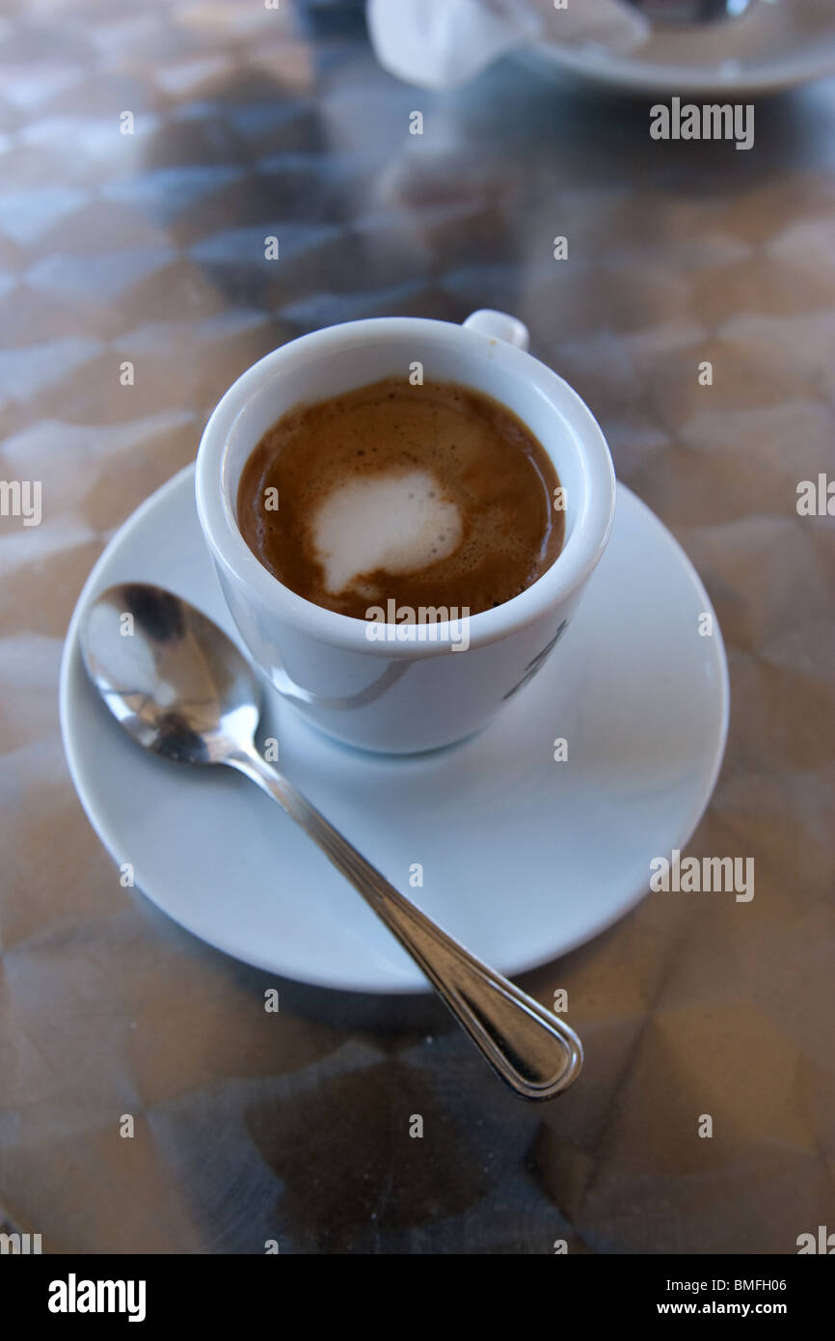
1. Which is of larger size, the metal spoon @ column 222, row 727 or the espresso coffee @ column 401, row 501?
I think the metal spoon.
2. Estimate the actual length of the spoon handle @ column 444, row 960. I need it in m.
0.071 metres or so.
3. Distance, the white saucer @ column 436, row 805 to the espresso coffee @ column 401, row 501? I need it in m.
Roughly 0.052 metres.
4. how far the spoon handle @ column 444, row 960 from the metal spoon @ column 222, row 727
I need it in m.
Approximately 0.057 metres.
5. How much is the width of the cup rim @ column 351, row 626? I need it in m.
It's about 0.064 metres across.
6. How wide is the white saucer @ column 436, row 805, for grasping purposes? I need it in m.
0.105 metres
